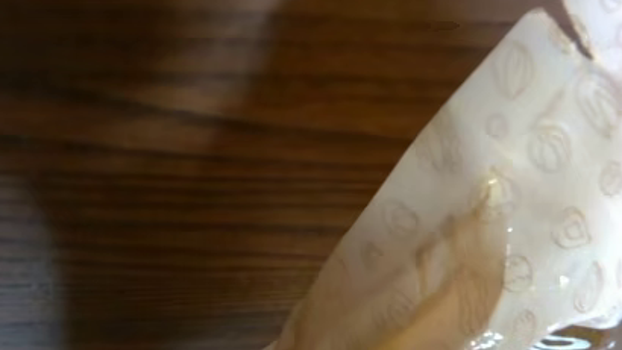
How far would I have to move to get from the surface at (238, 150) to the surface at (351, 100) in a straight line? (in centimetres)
3.2cm
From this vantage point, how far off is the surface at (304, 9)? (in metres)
0.115m
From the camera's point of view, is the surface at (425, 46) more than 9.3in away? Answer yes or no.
no
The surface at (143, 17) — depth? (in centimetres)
10.9cm
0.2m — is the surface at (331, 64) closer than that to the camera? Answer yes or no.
yes
